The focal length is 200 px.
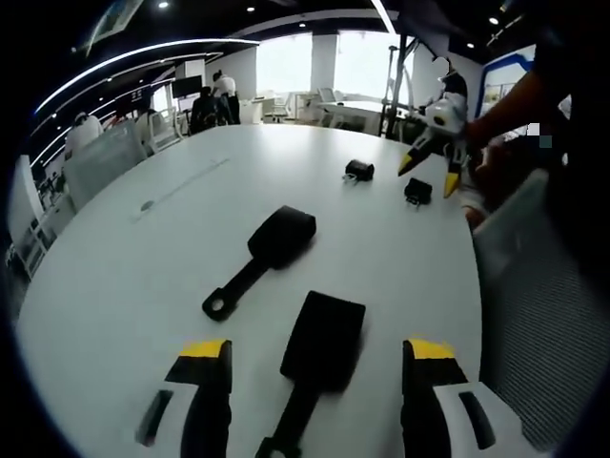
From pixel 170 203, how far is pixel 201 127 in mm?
2713

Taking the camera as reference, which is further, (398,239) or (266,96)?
(266,96)

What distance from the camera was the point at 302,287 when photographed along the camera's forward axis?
0.194 meters

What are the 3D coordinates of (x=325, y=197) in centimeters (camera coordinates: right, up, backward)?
(1.7, 7.2, -31.0)

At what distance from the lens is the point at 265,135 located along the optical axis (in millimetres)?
609

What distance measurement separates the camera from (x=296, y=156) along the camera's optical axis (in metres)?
0.442

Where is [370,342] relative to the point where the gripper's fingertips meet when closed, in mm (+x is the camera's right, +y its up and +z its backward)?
(44, -26, -38)

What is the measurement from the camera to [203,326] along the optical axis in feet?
0.513

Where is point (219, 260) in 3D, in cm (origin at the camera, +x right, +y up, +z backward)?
(-11.0, -2.1, -21.4)

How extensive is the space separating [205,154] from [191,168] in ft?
0.343

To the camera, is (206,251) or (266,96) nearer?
(206,251)

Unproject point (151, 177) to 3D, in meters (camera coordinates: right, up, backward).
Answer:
(-0.470, 0.187, -0.414)

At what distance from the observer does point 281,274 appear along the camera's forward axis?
0.669ft

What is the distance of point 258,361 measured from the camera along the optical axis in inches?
5.50

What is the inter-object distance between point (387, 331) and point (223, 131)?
938 mm

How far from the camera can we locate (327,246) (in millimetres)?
233

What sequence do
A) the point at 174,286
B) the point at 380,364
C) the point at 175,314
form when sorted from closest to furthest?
the point at 380,364
the point at 175,314
the point at 174,286

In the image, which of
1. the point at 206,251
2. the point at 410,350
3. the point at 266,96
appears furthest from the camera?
the point at 266,96

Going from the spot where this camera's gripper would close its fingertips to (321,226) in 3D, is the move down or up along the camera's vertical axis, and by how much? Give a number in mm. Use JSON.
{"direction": "up", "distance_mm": 80}

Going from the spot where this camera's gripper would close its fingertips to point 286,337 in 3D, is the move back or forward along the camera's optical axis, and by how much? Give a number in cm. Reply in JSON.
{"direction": "forward", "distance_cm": 4.1}

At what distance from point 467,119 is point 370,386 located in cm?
42.5

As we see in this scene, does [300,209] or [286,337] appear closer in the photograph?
[286,337]

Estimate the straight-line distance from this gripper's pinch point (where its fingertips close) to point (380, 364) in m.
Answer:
0.070

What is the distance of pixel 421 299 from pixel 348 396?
0.121m

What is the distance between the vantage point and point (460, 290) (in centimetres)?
18.6

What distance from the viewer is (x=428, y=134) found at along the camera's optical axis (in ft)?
1.023

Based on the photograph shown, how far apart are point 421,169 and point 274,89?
16.351 feet
